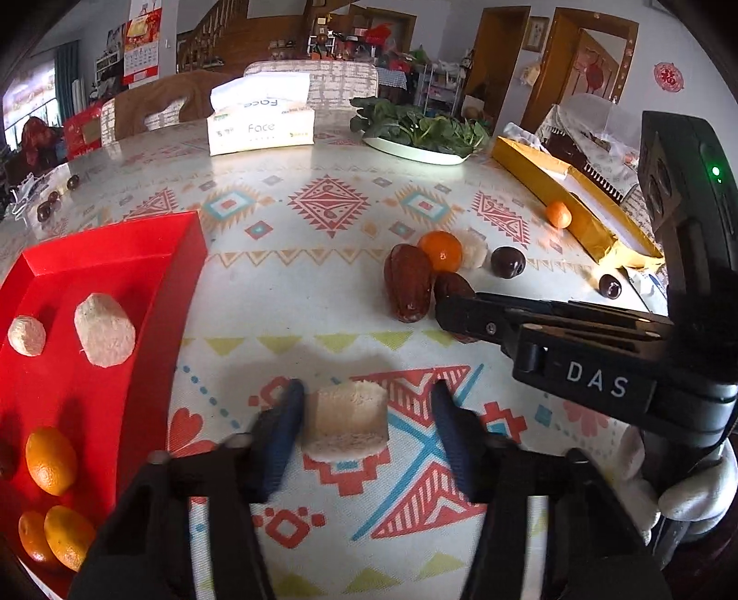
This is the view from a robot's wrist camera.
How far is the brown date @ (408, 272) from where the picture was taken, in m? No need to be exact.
0.15
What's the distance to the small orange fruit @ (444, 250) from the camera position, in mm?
174
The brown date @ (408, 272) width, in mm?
26
